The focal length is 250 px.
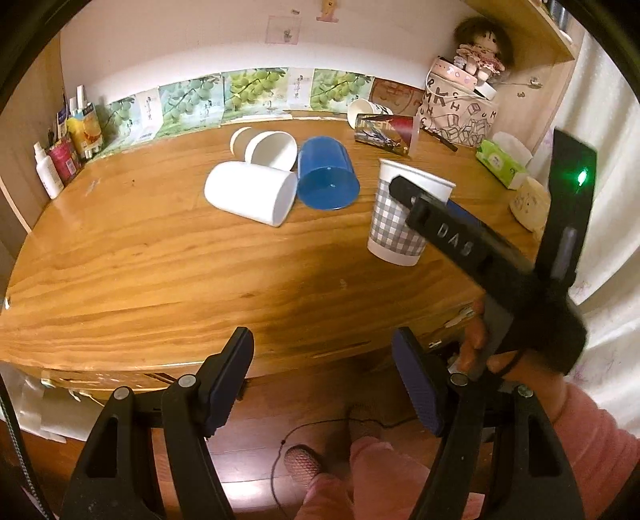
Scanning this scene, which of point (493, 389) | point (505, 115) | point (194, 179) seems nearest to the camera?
point (493, 389)

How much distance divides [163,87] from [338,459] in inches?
46.61

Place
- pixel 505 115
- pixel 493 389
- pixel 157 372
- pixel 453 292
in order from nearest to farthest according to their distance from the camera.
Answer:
pixel 493 389, pixel 157 372, pixel 453 292, pixel 505 115

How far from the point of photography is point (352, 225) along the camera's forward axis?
27.4 cm

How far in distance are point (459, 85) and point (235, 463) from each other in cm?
126.5

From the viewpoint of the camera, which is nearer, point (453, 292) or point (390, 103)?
point (453, 292)

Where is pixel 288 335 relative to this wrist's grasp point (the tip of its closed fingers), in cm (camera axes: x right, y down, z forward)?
(-2.5, 2.0, 6.3)

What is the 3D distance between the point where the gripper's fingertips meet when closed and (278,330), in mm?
74

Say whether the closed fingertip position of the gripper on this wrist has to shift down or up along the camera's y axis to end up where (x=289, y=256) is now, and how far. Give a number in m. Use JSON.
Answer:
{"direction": "up", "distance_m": 0.045}

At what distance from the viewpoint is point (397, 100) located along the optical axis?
0.520 meters

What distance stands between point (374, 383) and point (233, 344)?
2.888 ft

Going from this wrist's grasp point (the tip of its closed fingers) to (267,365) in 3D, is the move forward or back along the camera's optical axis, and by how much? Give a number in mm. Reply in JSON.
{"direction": "forward", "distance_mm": 58}

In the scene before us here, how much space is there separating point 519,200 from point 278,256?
1.455 ft

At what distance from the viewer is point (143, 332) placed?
6.71 inches

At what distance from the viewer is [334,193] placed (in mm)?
266

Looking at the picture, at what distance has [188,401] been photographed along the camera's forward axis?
6.4 centimetres

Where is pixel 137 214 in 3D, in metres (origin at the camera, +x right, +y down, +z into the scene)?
(-0.233, -0.068, 0.246)

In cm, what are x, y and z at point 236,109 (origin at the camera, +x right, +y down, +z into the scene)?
(-19.0, -35.9, 45.1)

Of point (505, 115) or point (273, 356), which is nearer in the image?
point (273, 356)

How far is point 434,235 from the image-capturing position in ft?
0.352

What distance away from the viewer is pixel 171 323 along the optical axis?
18.1 centimetres

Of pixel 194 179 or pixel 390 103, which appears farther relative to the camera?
pixel 390 103

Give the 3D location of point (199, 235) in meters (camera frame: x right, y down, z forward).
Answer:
(-0.128, -0.034, 0.239)

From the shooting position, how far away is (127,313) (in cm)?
17.6

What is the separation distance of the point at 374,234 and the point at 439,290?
102 mm

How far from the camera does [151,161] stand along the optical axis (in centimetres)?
31.5

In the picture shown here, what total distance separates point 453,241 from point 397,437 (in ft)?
3.085
